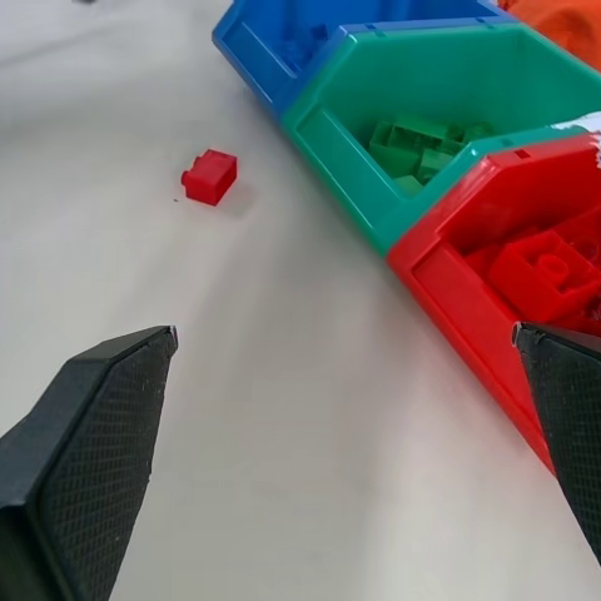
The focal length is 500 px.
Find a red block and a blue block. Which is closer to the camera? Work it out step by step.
Red block: at (213, 174), depth ≈ 27.8 cm
Blue block: at (274, 31), depth ≈ 35.9 cm
Compare the depths: 27.8 < 35.9
Closer: red block
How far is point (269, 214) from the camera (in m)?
0.287
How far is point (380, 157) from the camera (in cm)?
29.6
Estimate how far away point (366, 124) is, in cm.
31.2
